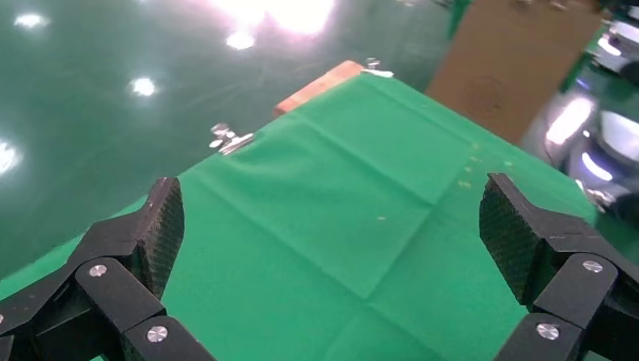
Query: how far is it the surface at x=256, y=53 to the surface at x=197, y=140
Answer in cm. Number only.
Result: 77.3
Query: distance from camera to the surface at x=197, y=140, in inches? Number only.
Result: 71.1
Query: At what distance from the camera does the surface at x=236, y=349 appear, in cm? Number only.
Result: 54.6
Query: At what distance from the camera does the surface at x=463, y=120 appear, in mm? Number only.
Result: 1112
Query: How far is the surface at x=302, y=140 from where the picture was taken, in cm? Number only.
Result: 86.0
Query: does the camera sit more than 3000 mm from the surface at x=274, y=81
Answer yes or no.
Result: No.
